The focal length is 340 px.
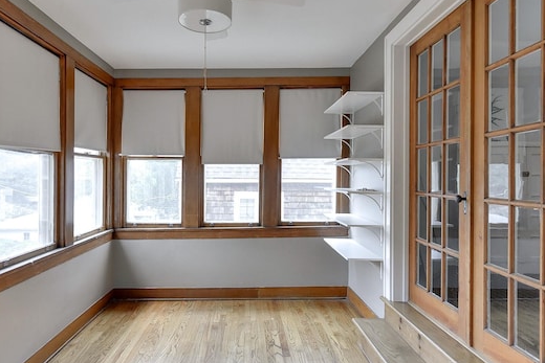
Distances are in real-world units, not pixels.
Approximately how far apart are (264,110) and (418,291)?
2312mm

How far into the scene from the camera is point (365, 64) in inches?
131

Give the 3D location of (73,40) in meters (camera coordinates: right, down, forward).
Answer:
(-1.70, -1.21, 2.78)

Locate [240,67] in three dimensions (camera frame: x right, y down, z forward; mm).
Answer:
(-356, -1247, 3673)

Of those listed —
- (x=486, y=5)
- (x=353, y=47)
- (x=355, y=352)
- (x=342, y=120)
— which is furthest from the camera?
(x=342, y=120)

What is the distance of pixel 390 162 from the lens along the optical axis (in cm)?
266

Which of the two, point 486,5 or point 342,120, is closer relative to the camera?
point 486,5

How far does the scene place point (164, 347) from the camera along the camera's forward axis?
267 cm

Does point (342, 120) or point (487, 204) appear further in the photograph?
point (342, 120)

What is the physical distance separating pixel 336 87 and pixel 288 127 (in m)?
0.69

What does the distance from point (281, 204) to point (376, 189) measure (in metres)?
1.19

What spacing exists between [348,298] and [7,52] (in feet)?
12.1

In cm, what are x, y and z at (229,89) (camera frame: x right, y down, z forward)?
(-49, -103, 374)

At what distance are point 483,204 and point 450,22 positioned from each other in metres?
1.12

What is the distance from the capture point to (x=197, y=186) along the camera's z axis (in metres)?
3.73

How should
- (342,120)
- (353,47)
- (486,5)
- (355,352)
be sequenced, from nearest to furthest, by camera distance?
(486,5) → (355,352) → (353,47) → (342,120)

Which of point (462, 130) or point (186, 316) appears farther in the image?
point (186, 316)

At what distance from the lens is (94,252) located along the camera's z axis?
3188 mm

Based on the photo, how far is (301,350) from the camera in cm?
269

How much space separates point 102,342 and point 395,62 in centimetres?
323

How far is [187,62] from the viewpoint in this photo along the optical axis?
3.47 m

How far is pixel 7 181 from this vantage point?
7.05 ft

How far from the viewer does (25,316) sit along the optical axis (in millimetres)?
2158
